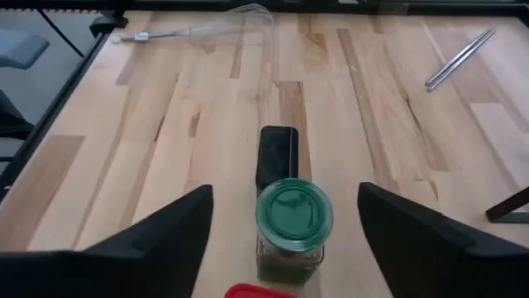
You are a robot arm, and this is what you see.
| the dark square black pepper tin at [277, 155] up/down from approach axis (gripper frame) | 0.8 in down. |
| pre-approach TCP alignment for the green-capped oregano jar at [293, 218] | 0.3 in right / 1.3 in down. |
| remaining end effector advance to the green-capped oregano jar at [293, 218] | 1.3 in. |
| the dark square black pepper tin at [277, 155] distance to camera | 8.2 in. |
